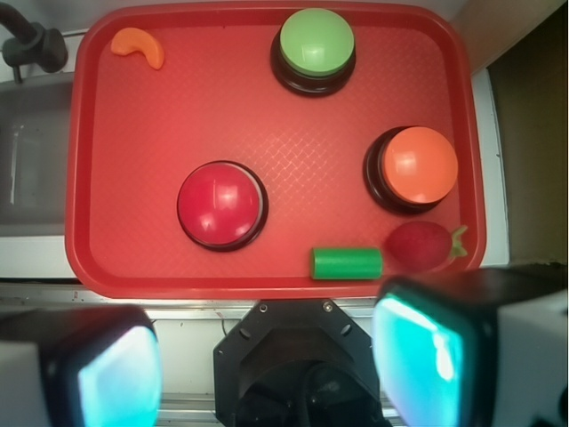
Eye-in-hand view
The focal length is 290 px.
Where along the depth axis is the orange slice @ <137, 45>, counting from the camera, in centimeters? 29.0 centimeters.
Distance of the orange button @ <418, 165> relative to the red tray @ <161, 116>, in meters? 0.251 meters.
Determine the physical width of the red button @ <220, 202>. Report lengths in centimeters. 8.1 centimeters.
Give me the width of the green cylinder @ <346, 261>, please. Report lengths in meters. 0.028 meters.
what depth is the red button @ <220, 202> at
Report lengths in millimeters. 256 millimeters.
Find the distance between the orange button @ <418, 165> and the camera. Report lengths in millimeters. 257 millimeters.
